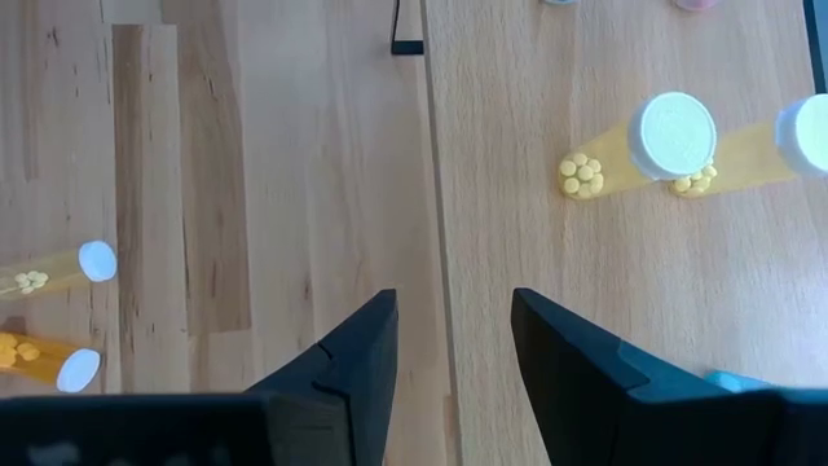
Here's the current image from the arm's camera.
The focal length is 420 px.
Prompt: If every pixel's x is replaced by image width minus x, does the yellow bottle seen at (774, 150) then sit to the right or left of the pale round cap seen at (79, 369)? Format: JSON
Response: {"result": "left"}

Prompt: If an editor dragged the two together until they overlapped, respecting occlusion by depth, which of the small bottle seen at (656, 148) or the pale round cap seen at (79, 369) would stay fully visible? Format: JSON
Response: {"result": "the small bottle"}

Prompt: If someone said the small bottle seen at (656, 148) is nearer the camera than the pale round cap seen at (79, 369), would they be right or wrong? Format: JSON
Response: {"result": "right"}

Prompt: A crop window is centered on the pale round cap seen at (79, 369). To re-center it on the yellow bottle seen at (774, 150), which way should it slide, right or left? Format: JSON
Response: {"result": "right"}

